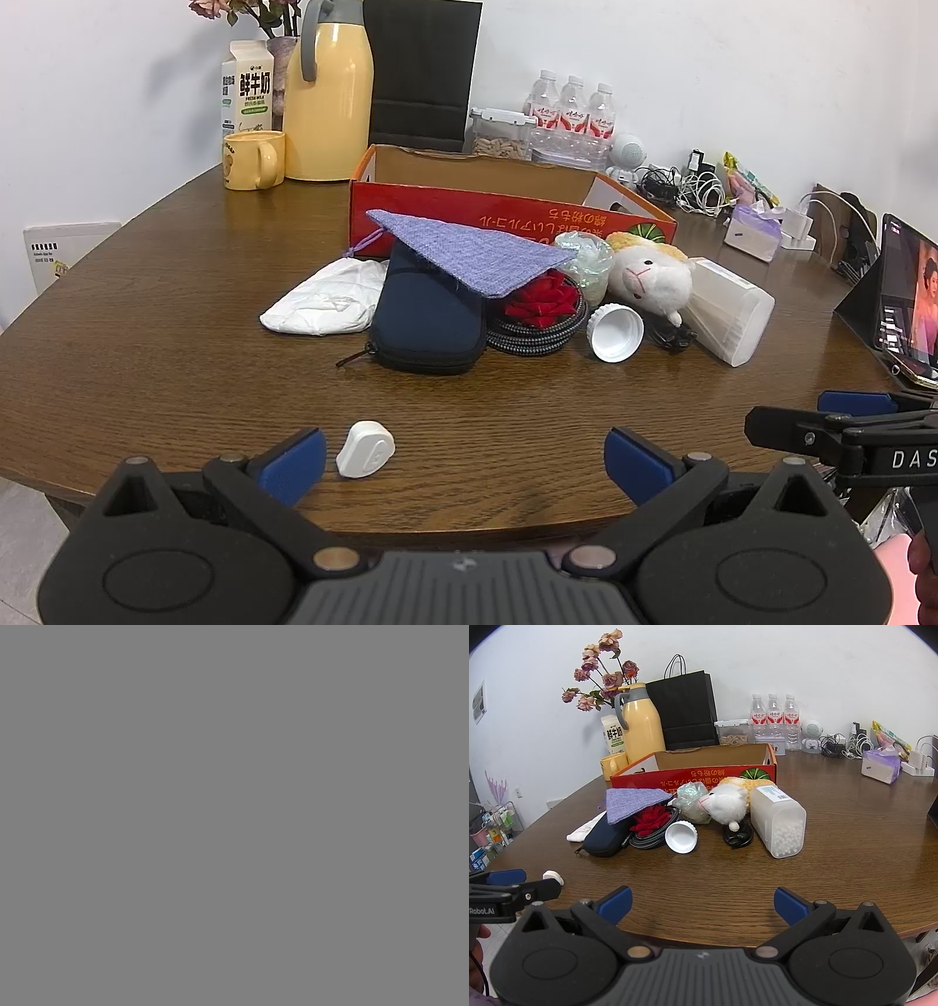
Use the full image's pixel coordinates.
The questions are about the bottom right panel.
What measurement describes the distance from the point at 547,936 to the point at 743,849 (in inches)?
9.65

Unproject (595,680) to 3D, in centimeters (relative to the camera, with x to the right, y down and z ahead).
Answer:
(-51.8, -75.0, 74.6)

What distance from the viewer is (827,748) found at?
0.69 metres

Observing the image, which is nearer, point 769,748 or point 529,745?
point 769,748

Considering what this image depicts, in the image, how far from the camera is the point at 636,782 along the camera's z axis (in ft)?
1.33

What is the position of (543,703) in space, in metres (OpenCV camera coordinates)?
(-0.949, -0.790, 0.839)

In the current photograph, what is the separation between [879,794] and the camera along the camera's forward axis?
36.8cm

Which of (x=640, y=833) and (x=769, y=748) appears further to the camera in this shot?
(x=769, y=748)

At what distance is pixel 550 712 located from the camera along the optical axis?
0.87m

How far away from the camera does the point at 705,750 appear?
0.56m

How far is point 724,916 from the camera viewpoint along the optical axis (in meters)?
0.19

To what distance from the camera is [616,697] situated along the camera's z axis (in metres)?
0.54

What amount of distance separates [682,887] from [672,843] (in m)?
0.07

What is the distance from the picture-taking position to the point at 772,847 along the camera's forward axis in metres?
0.24

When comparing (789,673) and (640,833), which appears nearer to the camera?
(640,833)

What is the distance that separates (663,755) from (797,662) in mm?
640

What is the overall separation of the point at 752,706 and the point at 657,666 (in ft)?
1.44

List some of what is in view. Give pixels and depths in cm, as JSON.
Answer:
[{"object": "jar", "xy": [778, 821], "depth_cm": 22.7}, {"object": "tissue pack", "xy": [880, 767], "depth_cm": 40.8}]
